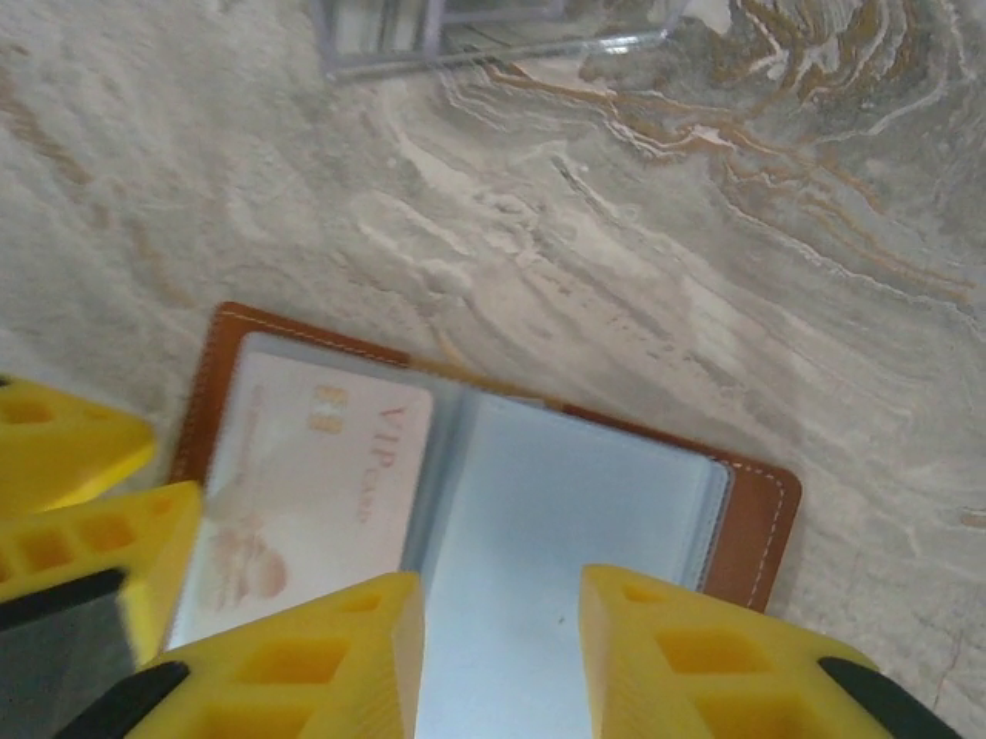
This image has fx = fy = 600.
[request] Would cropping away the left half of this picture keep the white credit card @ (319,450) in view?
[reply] No.
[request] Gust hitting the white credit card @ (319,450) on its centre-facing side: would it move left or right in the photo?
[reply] Left.
